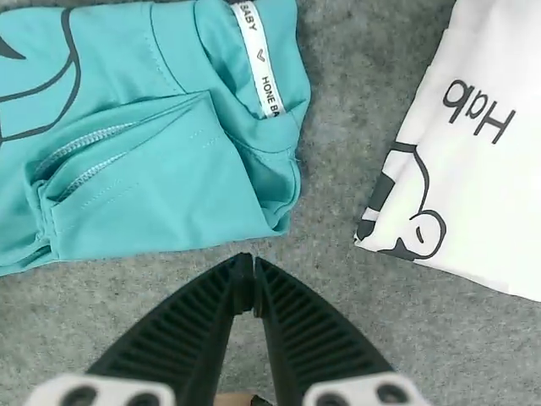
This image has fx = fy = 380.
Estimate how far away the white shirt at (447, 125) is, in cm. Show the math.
Actual span ≈ 13.1 cm
Edges: (447, 28), (447, 271)
Span in the image = 271 - 28 = 243 px
Distance = focal length * actual span / span in the image = 380 * 13.1 / 243 = 20.5 cm
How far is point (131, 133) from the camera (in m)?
0.193
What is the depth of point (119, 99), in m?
0.193
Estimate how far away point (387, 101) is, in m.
0.204
